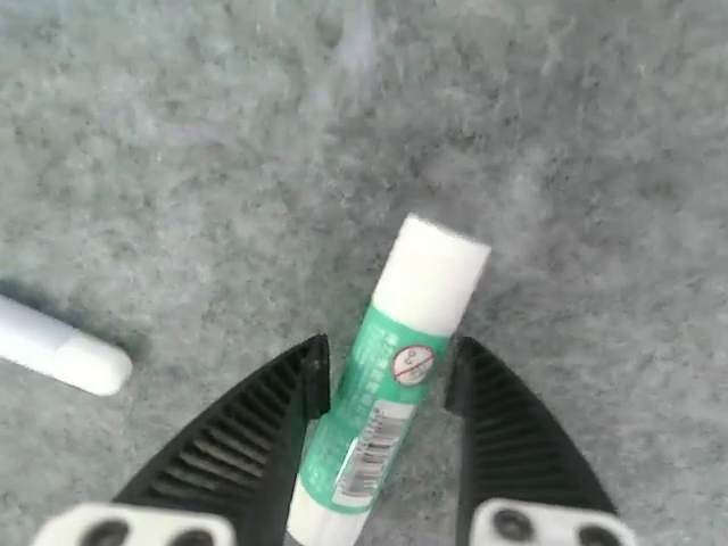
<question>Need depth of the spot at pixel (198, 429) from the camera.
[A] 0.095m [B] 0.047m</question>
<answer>A</answer>
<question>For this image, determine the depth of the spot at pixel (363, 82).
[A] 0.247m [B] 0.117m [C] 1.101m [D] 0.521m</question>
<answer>B</answer>
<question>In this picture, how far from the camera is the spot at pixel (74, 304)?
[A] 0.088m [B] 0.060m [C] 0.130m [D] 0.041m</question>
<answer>C</answer>
